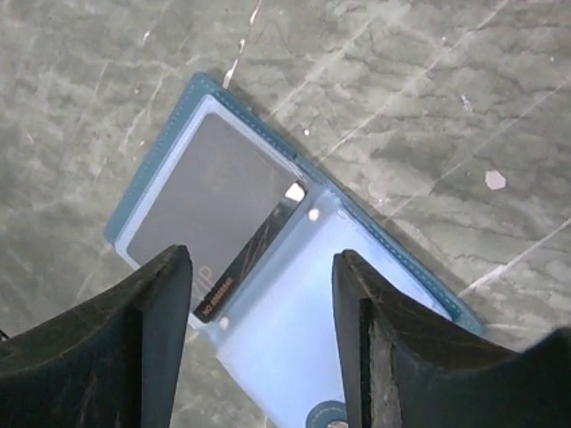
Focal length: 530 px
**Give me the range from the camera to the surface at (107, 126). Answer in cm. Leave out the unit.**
26.4

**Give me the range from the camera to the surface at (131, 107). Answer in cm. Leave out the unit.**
25.6

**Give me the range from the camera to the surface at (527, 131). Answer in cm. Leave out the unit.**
18.7

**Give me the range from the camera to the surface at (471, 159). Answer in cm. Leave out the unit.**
19.6

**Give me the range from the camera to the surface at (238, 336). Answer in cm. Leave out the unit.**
24.8

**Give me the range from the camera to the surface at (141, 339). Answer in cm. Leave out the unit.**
10.0

